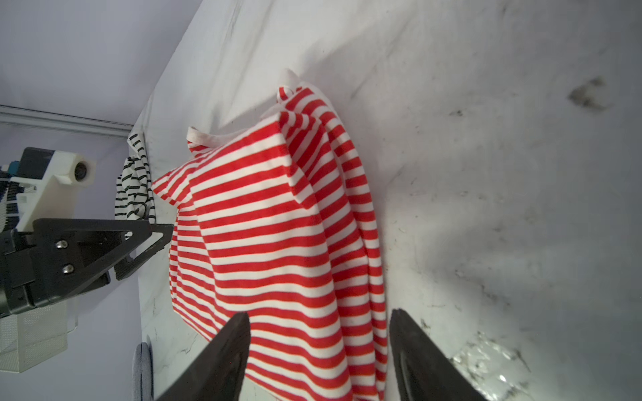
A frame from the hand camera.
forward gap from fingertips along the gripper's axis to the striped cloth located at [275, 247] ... 37mm
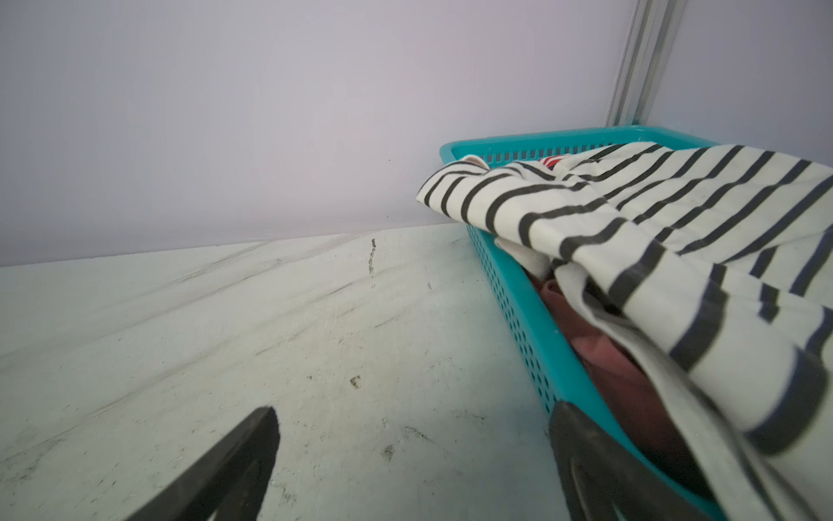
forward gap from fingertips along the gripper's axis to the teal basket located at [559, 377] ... 17mm
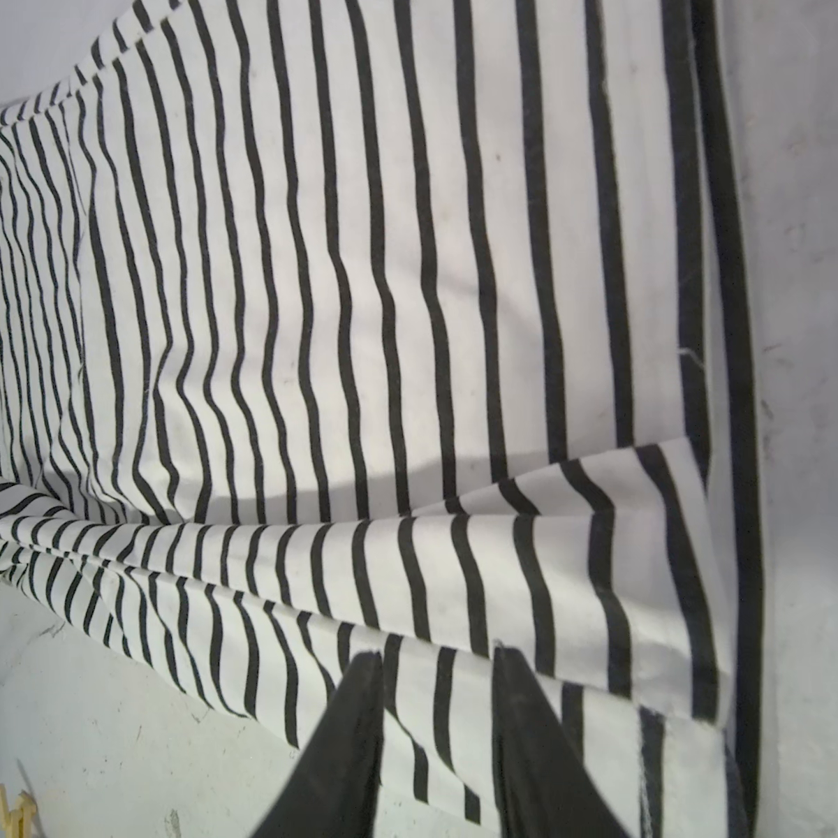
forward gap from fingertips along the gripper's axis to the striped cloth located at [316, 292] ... 111mm
